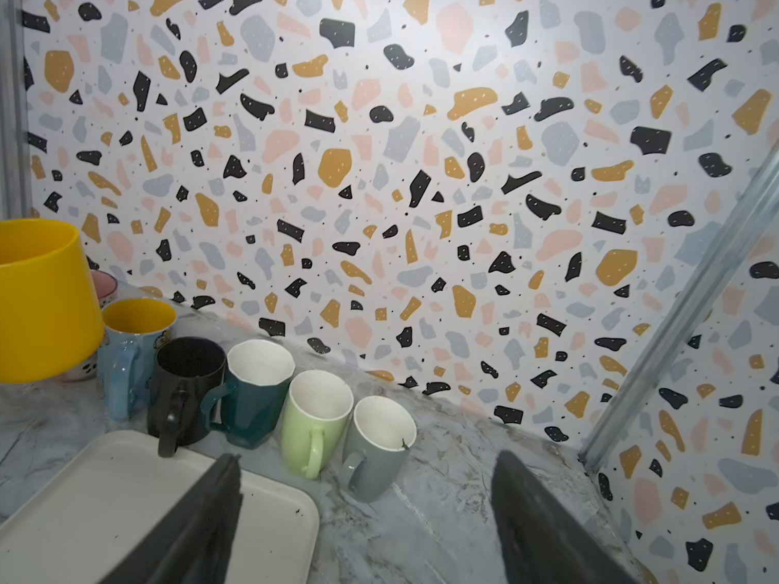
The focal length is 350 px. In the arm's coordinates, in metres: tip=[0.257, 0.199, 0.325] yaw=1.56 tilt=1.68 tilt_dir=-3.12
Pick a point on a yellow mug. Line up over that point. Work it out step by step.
Yellow mug: pixel (9, 298)
Going straight down, the gripper lands: below the image
Error right in the image ≈ -0.218 m
Error up in the image ≈ 0.136 m
Image right, in the arm's axes = (cos(yaw), sin(yaw)) = (cos(1.56), sin(1.56)) = (0.011, 1.000)
Image up, in the arm's axes = (-sin(yaw), cos(yaw)) = (-1.000, 0.011)
Move = error right × image right + error up × image up = -0.218 × (0.011, 1.000) + 0.136 × (-1.000, 0.011) = (-0.138, -0.217) m
Goal = tip + move = (0.257, 0.199) + (-0.138, -0.217) = (0.119, -0.018) m
Distance to move = √((-0.138)² + (-0.217)²) = 0.257 m
Lined up already (within 0.02 m)? 0.257 ≥ 0.02, so no
